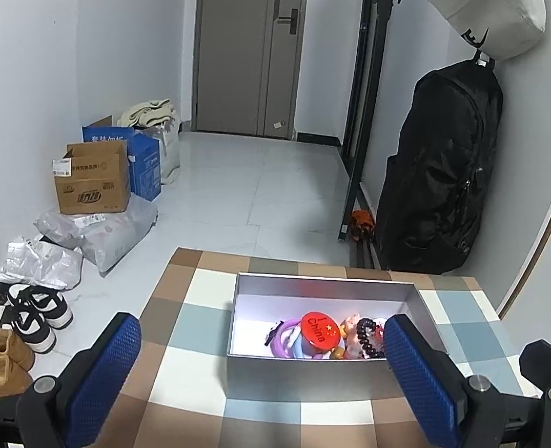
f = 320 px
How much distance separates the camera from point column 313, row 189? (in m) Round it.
approximately 1.73m
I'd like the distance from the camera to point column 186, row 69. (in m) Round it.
approximately 2.30m
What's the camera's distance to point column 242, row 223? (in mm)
approximately 1346mm
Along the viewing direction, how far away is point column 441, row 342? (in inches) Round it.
approximately 9in
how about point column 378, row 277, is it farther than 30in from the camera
no
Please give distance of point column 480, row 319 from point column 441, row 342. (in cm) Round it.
approximately 17cm
